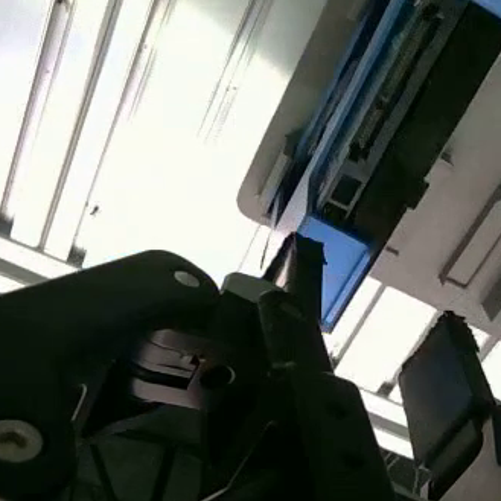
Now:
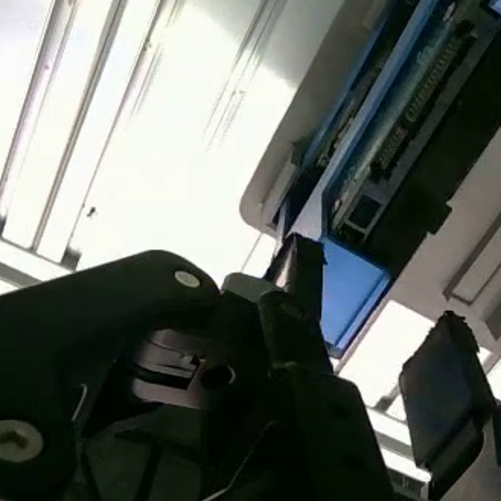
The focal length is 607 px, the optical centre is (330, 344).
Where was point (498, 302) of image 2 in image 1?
[493, 284]
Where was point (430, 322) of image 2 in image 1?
[426, 308]
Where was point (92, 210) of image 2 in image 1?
[95, 209]
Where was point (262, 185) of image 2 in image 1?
[258, 177]
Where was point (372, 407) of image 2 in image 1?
[371, 392]
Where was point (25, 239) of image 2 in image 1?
[32, 239]
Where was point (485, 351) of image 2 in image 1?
[481, 333]
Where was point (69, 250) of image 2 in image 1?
[74, 248]
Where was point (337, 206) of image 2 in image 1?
[322, 187]
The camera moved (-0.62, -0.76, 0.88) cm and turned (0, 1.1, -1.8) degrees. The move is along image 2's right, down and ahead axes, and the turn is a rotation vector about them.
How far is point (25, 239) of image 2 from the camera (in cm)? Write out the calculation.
Match in image 1: (32, 239)
Lens distortion: small
With the camera's turn undone = (32, 239) rotated by (0, -1.1, 1.8) degrees = (21, 228)
Disparity in y = 228 − 239 = -11 px
Pixels from centre = 228 − 344 = -116 px
Depth = (focal length × move down − pixels from centre × move ahead) ÷ disparity = (607 × (-0.76) − (-116) × 0.88) ÷ (-11) = (-461.32 − (-102.08)) ÷ (-11) = -359.24 ÷ (-11) = 32.7 cm
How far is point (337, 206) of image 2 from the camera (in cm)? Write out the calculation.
Match in image 1: (322, 187)
Lens distortion: small
With the camera's turn undone = (322, 187) rotated by (0, -1.1, 1.8) degrees = (315, 187)
Disparity in x = 315 − 337 = -22 px
Pixels from centre = 315 − 330 = -15 px
Depth = (focal length × move right − pixels from centre × move ahead) ÷ disparity = (607 × (-0.62) − (-15) × 0.88) ÷ (-22) = (-376.34 − (-13.2)) ÷ (-22) = -363.14 ÷ (-22) = 16.5 cm
